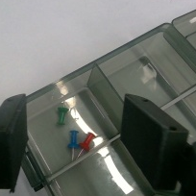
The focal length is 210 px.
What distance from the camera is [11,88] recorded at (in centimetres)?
16.5

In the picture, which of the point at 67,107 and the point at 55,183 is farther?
the point at 67,107

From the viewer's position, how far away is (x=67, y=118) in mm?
165

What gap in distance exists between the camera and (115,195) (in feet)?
0.50

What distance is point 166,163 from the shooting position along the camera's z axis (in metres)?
0.08

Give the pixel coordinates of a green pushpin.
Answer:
[62, 115]

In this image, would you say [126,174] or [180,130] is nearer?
[180,130]

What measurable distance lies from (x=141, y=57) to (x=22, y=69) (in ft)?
0.34

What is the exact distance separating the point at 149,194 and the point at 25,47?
0.15 metres

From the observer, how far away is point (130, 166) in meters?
0.16

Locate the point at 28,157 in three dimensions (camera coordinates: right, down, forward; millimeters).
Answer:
(-50, 43, 144)

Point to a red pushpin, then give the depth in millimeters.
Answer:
(87, 140), 160 millimeters

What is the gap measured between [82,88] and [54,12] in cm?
8.4

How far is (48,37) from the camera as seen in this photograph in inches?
7.40

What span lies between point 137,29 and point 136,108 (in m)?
0.14

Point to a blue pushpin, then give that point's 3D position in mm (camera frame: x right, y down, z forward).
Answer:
[74, 138], at (-18, 31, 157)

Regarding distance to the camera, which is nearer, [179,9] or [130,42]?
[130,42]

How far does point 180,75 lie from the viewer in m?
0.20

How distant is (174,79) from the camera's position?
0.20 m

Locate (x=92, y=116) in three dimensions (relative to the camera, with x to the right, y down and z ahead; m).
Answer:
(-0.005, 0.015, 0.169)
